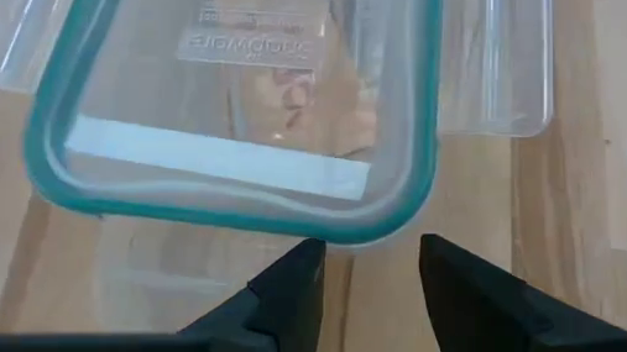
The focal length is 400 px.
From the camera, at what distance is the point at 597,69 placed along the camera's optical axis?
199mm

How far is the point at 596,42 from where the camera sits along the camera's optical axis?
0.669ft

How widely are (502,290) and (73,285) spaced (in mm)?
183

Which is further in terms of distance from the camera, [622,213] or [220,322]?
[622,213]

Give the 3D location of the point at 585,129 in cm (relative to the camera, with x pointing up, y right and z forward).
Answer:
(2.3, 13.5, 18.9)

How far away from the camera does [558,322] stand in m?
0.058

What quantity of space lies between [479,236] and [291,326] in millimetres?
138

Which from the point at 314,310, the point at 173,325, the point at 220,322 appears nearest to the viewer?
the point at 220,322

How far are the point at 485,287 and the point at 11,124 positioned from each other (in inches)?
9.10

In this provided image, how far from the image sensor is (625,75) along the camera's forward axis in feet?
0.646

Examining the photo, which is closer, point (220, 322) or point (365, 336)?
point (220, 322)

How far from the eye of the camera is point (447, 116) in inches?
7.68

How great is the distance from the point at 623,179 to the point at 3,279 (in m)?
0.290

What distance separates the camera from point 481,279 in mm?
74

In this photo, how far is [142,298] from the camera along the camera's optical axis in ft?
0.568

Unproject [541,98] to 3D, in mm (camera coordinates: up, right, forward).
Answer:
(39, 115, 195)

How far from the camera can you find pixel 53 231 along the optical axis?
0.190m

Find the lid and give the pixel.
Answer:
(238, 84)
